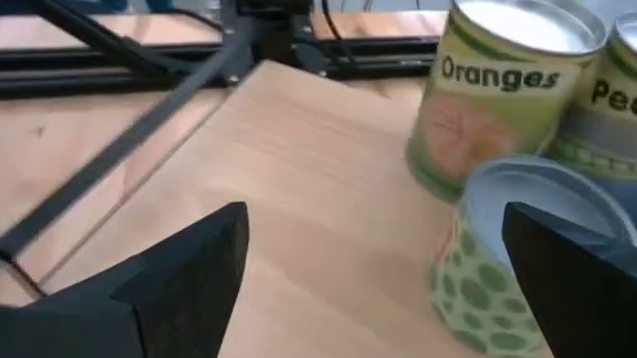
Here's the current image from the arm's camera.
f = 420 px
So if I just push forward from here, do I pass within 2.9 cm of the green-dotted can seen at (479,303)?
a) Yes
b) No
b
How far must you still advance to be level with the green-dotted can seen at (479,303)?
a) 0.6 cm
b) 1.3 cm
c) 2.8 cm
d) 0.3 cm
c
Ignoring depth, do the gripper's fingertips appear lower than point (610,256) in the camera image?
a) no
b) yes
a
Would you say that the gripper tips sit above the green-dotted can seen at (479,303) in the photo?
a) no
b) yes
b
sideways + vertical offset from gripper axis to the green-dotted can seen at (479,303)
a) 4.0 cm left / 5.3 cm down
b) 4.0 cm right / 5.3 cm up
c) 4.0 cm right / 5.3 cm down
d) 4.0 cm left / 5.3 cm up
c
